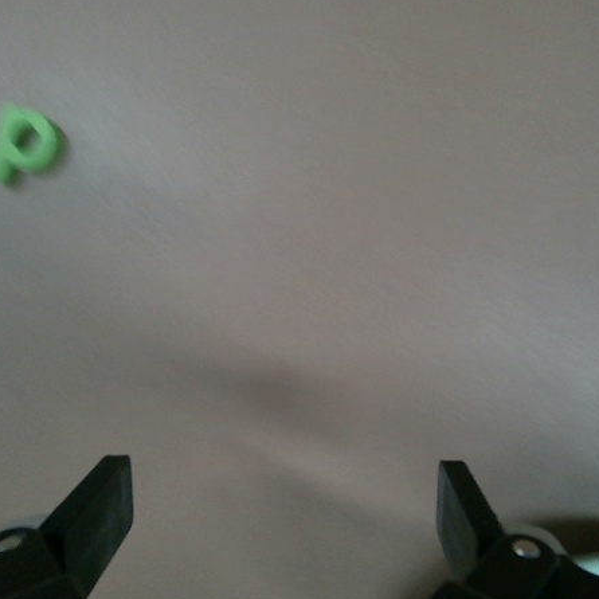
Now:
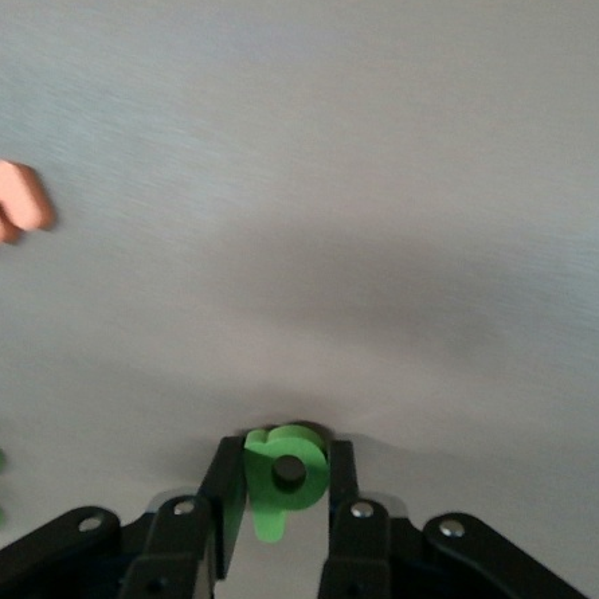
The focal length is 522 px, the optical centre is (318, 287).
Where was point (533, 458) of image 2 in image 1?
[245, 173]
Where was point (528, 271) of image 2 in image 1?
[257, 36]
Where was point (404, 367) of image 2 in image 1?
[162, 88]
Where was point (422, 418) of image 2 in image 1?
[168, 128]
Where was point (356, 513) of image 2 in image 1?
on the gripper
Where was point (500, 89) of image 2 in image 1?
out of view
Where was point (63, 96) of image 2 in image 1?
out of view
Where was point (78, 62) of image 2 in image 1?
out of view
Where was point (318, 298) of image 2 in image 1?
[111, 30]
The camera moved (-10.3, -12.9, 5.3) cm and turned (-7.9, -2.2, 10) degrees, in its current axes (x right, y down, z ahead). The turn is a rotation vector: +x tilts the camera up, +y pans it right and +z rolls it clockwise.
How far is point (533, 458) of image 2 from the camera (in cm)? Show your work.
Same point in image 1: (245, 173)
Lens distortion: small
Corrected for the turn = (245, 173) rotated by (7.9, 2.2, -10) degrees = (237, 109)
Disparity in y = 109 - 458 = -349 px
Pixels from centre = 109 - 287 = -178 px
Depth = (focal length * move down - pixels from centre * move ahead) / disparity = (522 * (-12.9) - (-178) * 5.3) / (-349) = (-6733.8 - (-943.4)) / (-349) = -5790.4 / (-349) = 16.6 cm
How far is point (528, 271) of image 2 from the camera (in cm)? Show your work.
Same point in image 1: (257, 36)
Lens distortion: small
Corrected for the turn = (257, 36) rotated by (7.9, 2.2, -10) degrees = (221, -43)
Disparity in y = -43 - 271 = -314 px
Pixels from centre = -43 - 287 = -330 px
Depth = (focal length * move down - pixels from centre * move ahead) / disparity = (522 * (-12.9) - (-330) * 5.3) / (-314) = (-6733.8 - (-1749)) / (-314) = -4984.8 / (-314) = 15.9 cm
